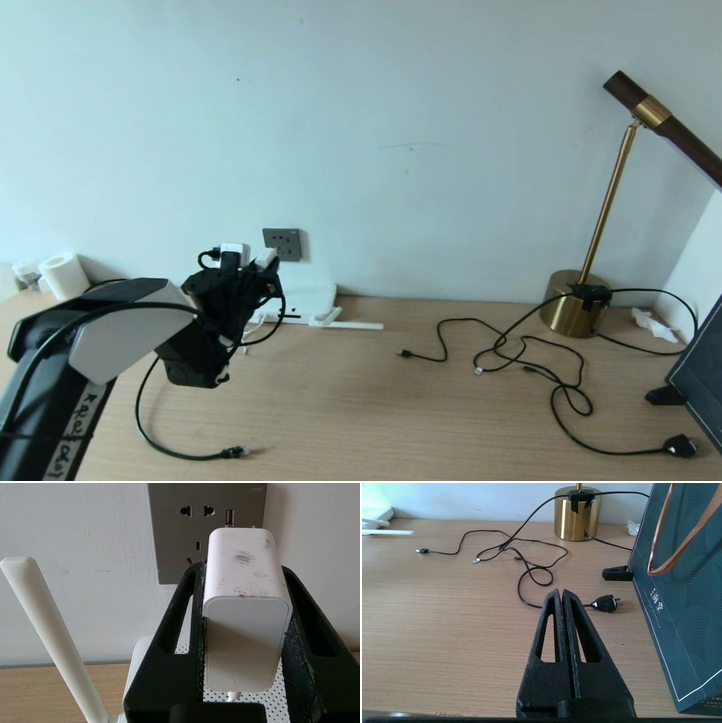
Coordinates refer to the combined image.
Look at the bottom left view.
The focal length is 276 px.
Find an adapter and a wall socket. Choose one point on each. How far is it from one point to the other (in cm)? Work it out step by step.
Adapter: at (245, 605), depth ~ 9.0 cm
Wall socket: at (180, 528), depth ~ 21.1 cm
Difference in the image plane ~ 6.1 cm
Depth difference = 21.1 - 9.0 = 12.1 cm
Distance = sqrt(difference in the image plane**2 + depth difference**2) = sqrt(6.1**2 + 12.1**2) = 13.6 cm
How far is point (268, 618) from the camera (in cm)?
9.4
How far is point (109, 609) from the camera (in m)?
0.259
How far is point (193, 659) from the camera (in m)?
0.077
